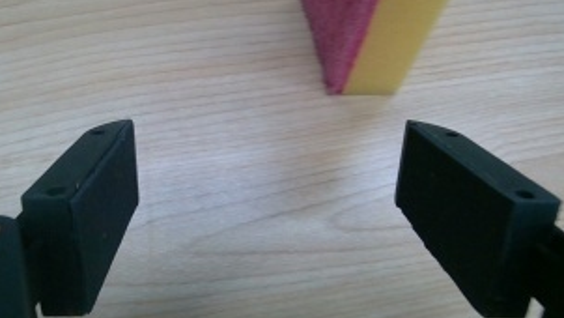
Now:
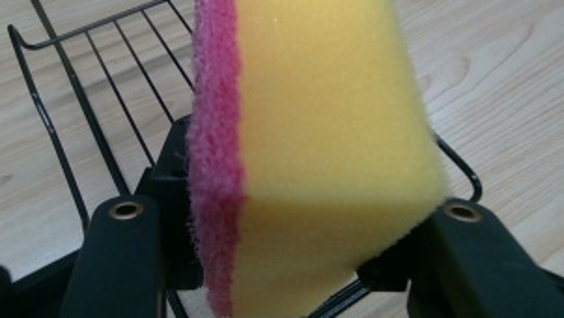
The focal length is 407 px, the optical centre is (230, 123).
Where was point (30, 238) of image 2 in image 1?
out of view
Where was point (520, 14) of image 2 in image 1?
out of view
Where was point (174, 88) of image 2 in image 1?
out of view
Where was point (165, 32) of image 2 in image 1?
out of view
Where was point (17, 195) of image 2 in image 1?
out of view
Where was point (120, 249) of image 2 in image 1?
on the gripper
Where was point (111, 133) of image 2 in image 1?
out of view
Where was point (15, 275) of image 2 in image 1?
out of view
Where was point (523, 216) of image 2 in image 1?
out of view
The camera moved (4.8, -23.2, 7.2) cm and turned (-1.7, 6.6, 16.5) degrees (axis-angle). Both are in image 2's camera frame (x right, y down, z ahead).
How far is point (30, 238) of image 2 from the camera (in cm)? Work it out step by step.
In image 1: out of view, so can't triangulate
Depth by eye: about 20.4 cm
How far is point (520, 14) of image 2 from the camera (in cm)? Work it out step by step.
In image 1: out of view, so can't triangulate
Depth by eye: about 28.9 cm
